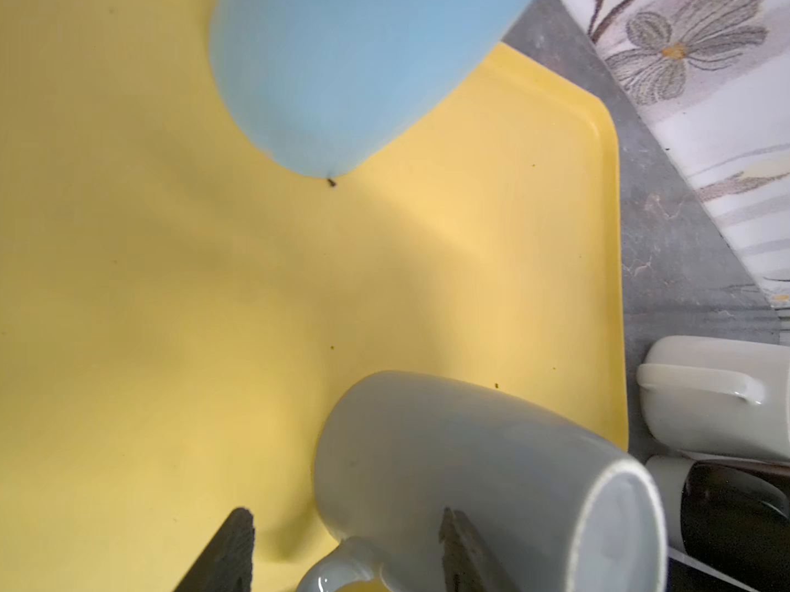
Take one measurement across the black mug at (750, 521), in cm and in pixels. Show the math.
Real size ≈ 8.3 cm
Endpoints: (725, 573), (777, 467)
Apparent size = √((777 - 725)² + (573 - 467)²) = 118 px
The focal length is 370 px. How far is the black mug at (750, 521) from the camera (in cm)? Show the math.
Distance from the camera = focal length · real size / apparent size = 370 · 8.3 / 118 = 26.0 cm
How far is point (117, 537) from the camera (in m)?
0.12
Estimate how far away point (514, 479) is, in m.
0.10
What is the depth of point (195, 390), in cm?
13.7
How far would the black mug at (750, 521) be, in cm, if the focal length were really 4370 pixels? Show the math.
Distance from the camera = focal length · real size / apparent size = 4370 · 8.3 / 118 = 307.4 cm
